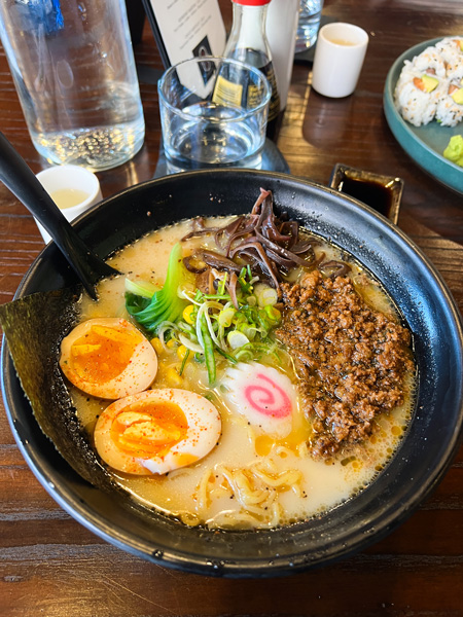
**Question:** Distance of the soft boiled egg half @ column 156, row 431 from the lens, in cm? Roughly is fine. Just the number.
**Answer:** 34

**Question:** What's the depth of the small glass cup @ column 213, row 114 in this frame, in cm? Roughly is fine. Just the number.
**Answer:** 48

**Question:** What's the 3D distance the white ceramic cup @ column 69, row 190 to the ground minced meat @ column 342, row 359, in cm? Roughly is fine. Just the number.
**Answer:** 20

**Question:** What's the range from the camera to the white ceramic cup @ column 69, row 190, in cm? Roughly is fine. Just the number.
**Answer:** 43

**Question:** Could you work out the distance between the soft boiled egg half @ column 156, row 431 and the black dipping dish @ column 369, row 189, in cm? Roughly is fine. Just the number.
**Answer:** 20

